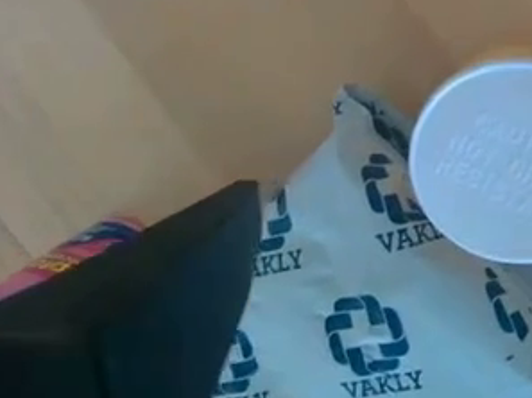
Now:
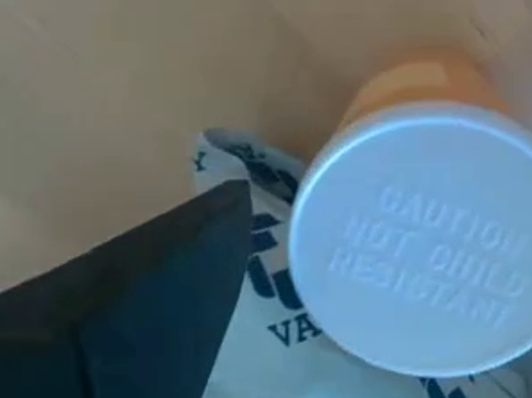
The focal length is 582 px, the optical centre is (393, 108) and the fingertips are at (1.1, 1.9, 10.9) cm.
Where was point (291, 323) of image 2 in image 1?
[394, 234]
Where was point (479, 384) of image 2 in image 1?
out of view
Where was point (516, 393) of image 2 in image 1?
out of view
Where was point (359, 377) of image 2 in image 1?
[439, 280]
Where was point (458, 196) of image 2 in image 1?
out of view
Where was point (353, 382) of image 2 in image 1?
[434, 284]
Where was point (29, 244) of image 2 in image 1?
[191, 168]
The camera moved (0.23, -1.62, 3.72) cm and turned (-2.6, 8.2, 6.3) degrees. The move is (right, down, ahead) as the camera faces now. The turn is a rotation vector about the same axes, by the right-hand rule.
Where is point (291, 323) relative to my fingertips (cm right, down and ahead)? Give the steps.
Same point in image 1: (394, 234)
Lens distortion: small
Without the rotation = (394, 234) rotated by (2.6, -8.2, -6.3) degrees = (323, 211)
Shift in y = 211 − 323 = -112 px
Pixels from centre = 211 − 108 = 103 px
Depth = (focal length × move down − pixels from centre × move ahead) ÷ shift = (582 × (-1.62) − 103 × 3.72) ÷ (-112) = (-942.84 − 383.16) ÷ (-112) = -1326 ÷ (-112) = 11.8 cm
Right of the camera = (x − centre x) × depth ÷ focal length = (291 − 393) × 11.8 ÷ 582 = -2.1 cm
Down from the camera = (y − centre y) × depth ÷ focal length = (323 − 108) × 11.8 ÷ 582 = 4.4 cm
From the fingertips = (right, down, depth) − fingertips = (-2.1, 4.4, 11.8) − (1.1, 1.9, 10.9) = (-3.2, 2.5, 0.9) cm
Between the fingers? no
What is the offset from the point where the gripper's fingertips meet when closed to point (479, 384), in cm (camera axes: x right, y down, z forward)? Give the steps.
Same point in image 1: out of view, so can't triangulate
Estimated depth ≈ 13.2 cm
Right of the camera = (x − centre x) × depth ÷ focal length = (479 − 393) × 13.2 ÷ 582 = 2.0 cm
Down from the camera = (y − centre y) × depth ÷ focal length = (384 − 108) × 13.2 ÷ 582 = 6.3 cm
From the fingertips = (right, down, depth) − fingertips = (2.0, 6.3, 13.2) − (1.1, 1.9, 10.9) = (0.9, 4.4, 2.3) cm
Between the fingers? no
